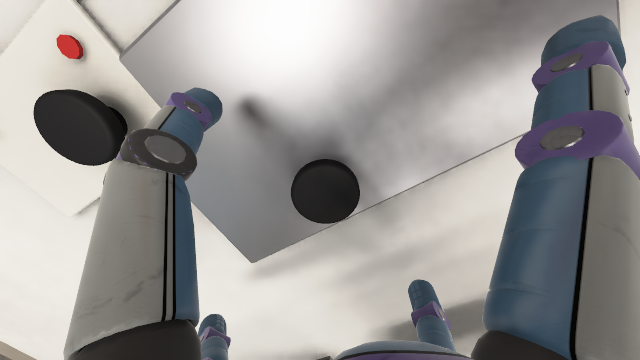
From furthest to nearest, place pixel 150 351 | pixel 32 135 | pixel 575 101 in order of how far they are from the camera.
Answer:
pixel 32 135
pixel 575 101
pixel 150 351

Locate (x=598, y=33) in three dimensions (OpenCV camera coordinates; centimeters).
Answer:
(10.1, -5.3, 8.2)

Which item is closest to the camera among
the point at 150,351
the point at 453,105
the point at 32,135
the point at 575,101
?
the point at 150,351

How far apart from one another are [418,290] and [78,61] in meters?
0.324

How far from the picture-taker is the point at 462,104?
17.5 centimetres

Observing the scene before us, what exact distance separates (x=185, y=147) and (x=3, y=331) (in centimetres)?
57.3

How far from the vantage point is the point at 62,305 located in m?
0.317

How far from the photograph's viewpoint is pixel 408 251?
25.1 cm

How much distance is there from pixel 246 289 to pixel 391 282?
182 mm

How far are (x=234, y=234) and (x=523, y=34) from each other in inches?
11.49

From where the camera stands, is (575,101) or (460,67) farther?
(460,67)

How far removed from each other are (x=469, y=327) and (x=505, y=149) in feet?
0.826

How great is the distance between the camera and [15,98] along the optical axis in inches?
7.35

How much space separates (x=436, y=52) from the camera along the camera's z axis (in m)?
0.161

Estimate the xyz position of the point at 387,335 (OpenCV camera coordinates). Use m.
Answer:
(0.095, 0.219, 0.317)

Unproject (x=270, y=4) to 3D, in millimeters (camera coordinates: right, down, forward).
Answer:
(-34, -119, 153)

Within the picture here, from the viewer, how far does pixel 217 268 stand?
274 mm

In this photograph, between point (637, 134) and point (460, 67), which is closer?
point (460, 67)

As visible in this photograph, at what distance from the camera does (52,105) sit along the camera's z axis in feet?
0.512

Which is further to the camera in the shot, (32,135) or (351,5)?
(32,135)

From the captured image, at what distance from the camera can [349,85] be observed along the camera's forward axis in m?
0.172

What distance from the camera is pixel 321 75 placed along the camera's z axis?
0.170 meters

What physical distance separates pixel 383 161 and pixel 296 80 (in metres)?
0.098
